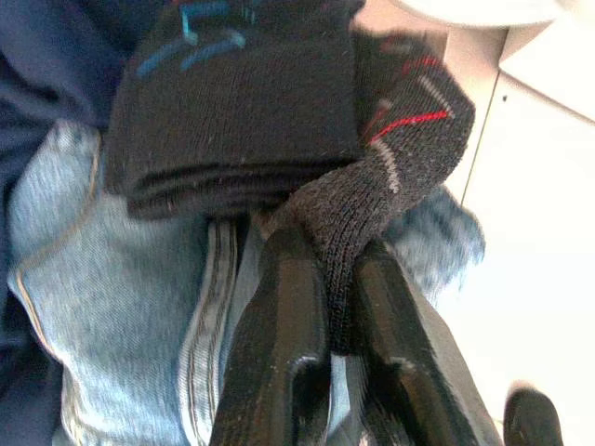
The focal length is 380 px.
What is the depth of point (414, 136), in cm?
9.6
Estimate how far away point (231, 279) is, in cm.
12.2
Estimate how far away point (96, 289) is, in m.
0.121
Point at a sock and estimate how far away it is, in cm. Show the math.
Location: (236, 90)
Opposite edges: (114, 109), (354, 108)
Span in pixels = √((354 - 114)² + (109 - 108)²) = 240 px
Physical span ≈ 7.3 cm
Distance from the camera = focal length · physical span / span in pixels = 380 · 7.3 / 240 = 11.6 cm
